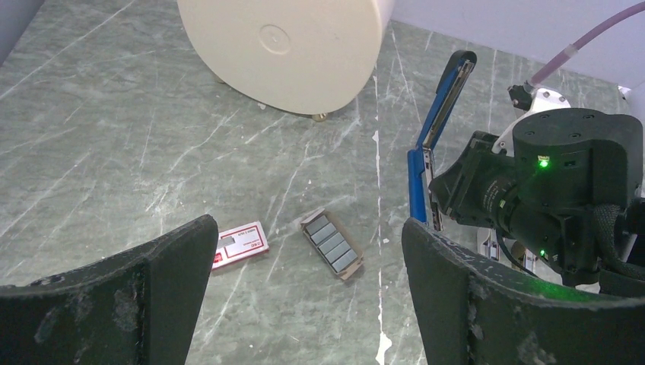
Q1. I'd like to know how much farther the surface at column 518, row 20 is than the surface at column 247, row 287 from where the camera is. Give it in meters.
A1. Close to 0.259 m.

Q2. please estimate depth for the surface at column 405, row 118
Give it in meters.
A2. 0.541 m or so.

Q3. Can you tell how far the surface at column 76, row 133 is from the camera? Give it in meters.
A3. 0.395 m from the camera.

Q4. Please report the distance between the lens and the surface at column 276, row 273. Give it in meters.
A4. Somewhere near 0.387 m.

